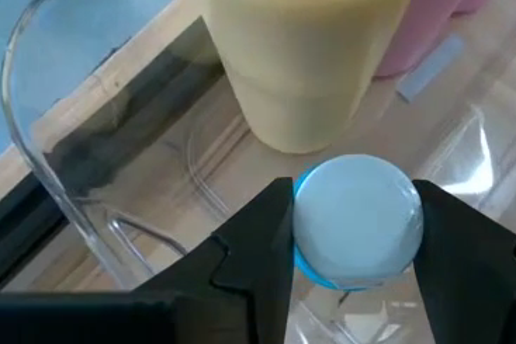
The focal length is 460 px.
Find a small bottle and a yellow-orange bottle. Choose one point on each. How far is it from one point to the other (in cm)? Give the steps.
Small bottle: pixel (359, 219), depth ≈ 9.1 cm
Yellow-orange bottle: pixel (307, 2), depth ≈ 6.8 cm
Gap across the image ≈ 3.8 cm
Depth gap = 9.1 - 6.8 = 2.3 cm
Straight-line distance = √(gap across the image² + depth gap²) = √(3.8² + 2.3²) = 4.4 cm
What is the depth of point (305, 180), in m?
0.096
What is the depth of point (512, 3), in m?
0.222
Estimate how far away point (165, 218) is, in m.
0.194
